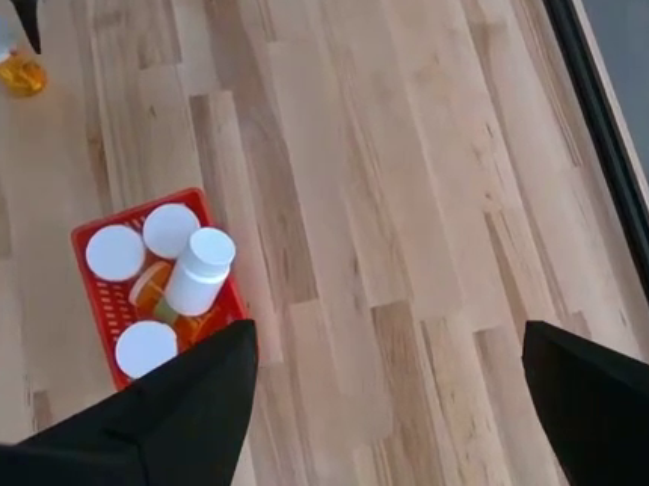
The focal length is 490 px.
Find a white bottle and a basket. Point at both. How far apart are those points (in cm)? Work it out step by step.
White bottle: at (207, 258), depth ≈ 36.7 cm
Basket: at (112, 311), depth ≈ 40.3 cm
Offset in the image plane ≈ 10.0 cm
Depth offset = 40.3 − 36.7 = 3.6 cm
Straight-line distance = √(offset in the image plane² + depth offset²) = √(10.0² + 3.6²) = 10.6 cm
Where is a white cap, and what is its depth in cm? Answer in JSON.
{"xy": [147, 346], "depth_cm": 37.6}
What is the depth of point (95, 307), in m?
0.391
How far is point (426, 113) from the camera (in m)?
0.513
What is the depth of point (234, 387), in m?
0.088
